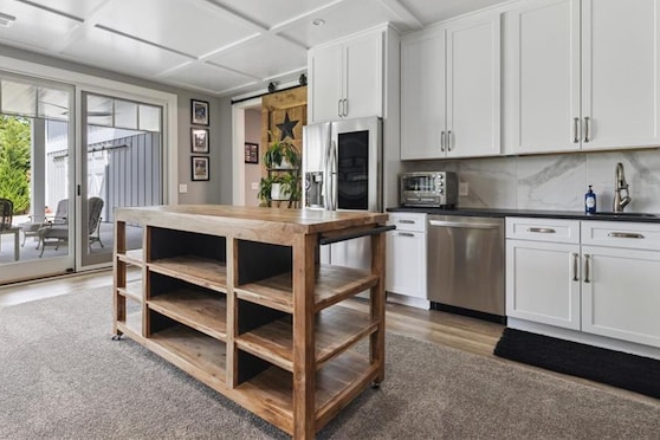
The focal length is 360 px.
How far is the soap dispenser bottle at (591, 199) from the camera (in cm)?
269.7
